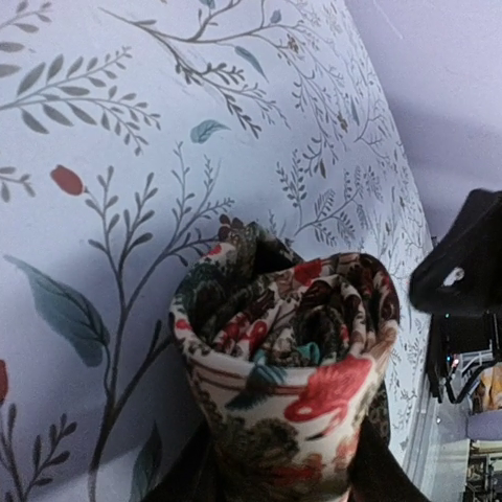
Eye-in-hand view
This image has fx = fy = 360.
pointing line of jaws within 12 mm of the fabric located at [287, 337]
Answer in JSON.

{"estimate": false}

